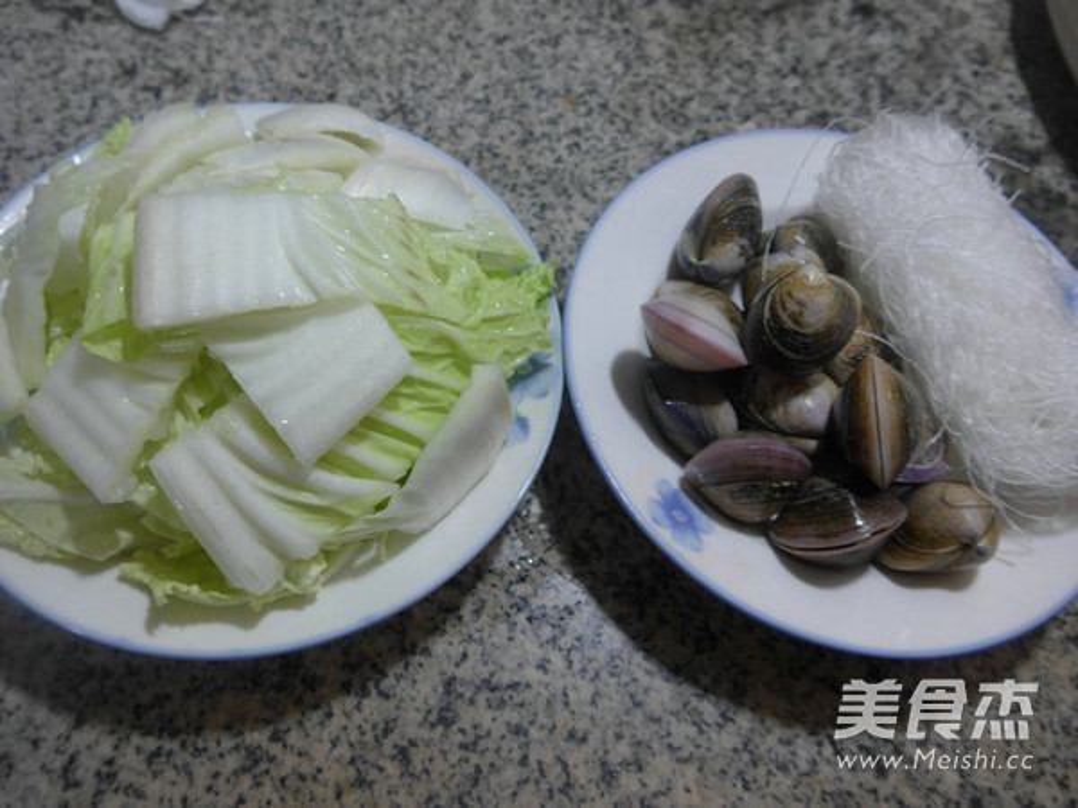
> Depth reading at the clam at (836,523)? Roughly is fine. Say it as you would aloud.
Three hundred twenty-four millimetres
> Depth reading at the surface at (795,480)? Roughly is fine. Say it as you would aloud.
Three hundred thirty-three millimetres
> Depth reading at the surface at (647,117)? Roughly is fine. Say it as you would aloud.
Four hundred eighty-three millimetres
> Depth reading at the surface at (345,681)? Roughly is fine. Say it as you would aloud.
Three hundred forty-three millimetres
